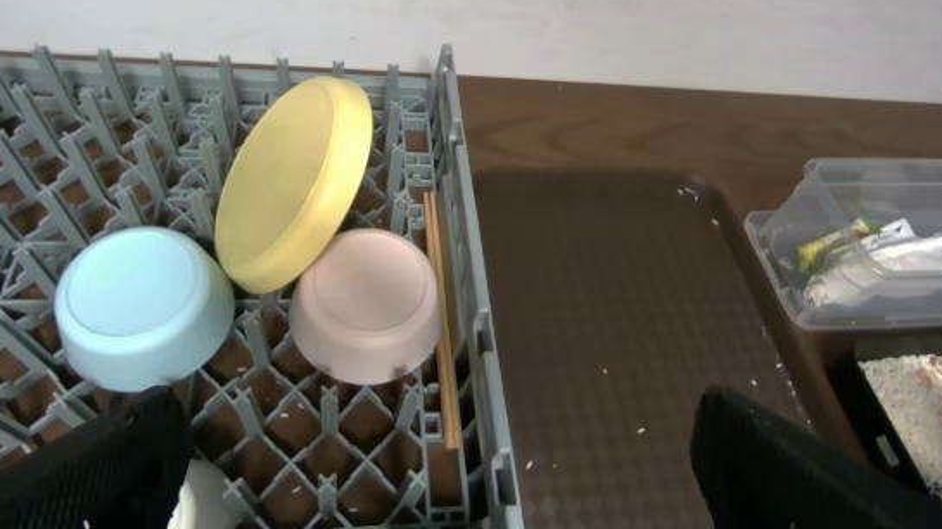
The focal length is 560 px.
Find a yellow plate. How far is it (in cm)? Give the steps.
Position in the image: (299, 165)
Endpoints: (240, 286), (343, 81)
Size in pixels = √((343 − 240)² + (286 − 81)²) = 229 px
Real size ≈ 16.8 cm
Depth = focal length × real size ÷ size in pixels = 560 × 16.8 ÷ 229 = 41.1 cm
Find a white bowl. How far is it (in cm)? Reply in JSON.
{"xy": [142, 293], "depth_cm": 37.5}
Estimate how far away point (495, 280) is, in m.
0.524
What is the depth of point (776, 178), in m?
0.659
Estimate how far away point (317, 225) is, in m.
0.369
